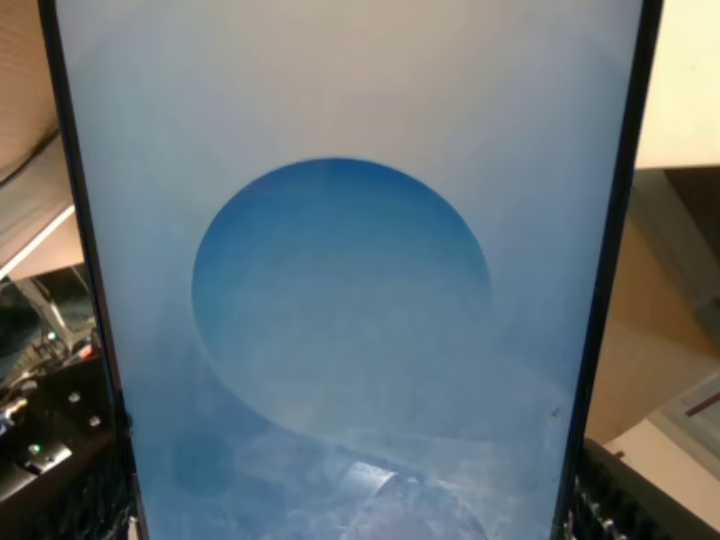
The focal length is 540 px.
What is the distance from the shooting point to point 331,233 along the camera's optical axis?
7.9 centimetres

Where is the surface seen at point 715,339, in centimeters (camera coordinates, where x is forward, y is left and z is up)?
(95.7, -63.1, -12.4)

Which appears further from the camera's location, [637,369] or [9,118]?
[637,369]

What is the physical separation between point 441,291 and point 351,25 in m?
0.04

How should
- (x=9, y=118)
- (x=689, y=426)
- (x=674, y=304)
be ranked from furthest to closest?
(x=689, y=426) → (x=674, y=304) → (x=9, y=118)

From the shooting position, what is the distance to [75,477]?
2.93 inches

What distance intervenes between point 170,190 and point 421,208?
0.04m

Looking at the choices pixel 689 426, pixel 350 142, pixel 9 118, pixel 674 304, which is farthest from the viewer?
pixel 689 426

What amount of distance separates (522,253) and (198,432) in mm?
59

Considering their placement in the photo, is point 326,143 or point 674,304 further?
point 674,304

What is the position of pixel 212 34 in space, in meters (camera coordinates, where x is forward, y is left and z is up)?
(0.071, 0.020, 0.031)

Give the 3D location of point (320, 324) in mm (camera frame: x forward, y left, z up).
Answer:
(84, 6, -8)

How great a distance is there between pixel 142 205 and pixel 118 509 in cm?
5.0

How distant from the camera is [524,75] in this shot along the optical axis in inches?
2.83

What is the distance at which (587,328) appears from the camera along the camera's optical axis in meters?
0.08

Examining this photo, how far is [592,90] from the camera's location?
0.07 m

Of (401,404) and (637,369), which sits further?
(637,369)

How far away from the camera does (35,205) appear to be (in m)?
0.50

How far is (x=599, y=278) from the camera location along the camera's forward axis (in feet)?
0.26

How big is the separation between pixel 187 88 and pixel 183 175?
12 millimetres

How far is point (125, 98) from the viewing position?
7.3cm

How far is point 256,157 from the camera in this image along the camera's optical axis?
75 mm

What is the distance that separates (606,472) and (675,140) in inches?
28.36
